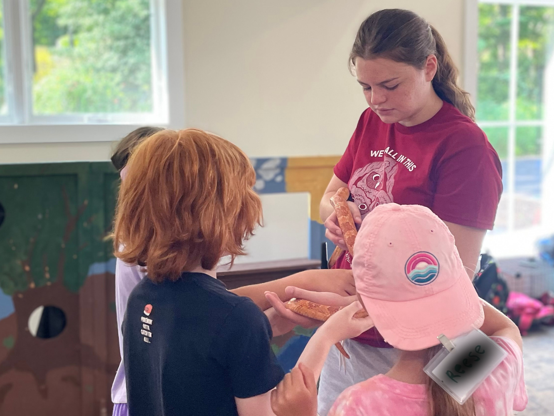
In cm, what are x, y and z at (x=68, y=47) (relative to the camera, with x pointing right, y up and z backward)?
(-101, 78, -359)

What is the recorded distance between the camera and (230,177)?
1.12 metres

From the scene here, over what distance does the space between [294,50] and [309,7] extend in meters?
0.24

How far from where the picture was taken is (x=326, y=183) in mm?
2736

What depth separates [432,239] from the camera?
111 cm

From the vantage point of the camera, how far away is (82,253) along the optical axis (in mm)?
2583

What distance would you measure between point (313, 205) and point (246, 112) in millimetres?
1185

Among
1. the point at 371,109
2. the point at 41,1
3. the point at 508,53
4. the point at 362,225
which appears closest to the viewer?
the point at 362,225

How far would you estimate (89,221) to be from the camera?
2601mm

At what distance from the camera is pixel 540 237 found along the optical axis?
462 centimetres

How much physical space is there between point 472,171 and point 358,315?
33 centimetres

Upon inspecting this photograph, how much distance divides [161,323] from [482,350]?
0.49m

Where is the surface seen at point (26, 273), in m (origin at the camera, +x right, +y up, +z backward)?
(-0.87, -0.23, -2.59)

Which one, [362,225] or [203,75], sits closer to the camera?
[362,225]

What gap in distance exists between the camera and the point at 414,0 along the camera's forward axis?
12.8 feet

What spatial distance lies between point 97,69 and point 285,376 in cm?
285

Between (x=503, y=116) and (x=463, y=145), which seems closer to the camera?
(x=463, y=145)

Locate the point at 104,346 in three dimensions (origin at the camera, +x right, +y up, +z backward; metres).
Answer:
(-0.60, -0.49, -2.58)

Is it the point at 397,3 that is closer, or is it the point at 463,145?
the point at 463,145

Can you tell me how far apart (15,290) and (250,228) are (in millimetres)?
1666

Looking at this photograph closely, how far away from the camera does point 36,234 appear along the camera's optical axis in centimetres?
259

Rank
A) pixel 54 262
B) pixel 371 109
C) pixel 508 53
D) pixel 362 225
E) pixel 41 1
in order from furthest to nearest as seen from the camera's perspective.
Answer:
pixel 508 53, pixel 41 1, pixel 54 262, pixel 371 109, pixel 362 225

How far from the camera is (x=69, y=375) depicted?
2.58 metres
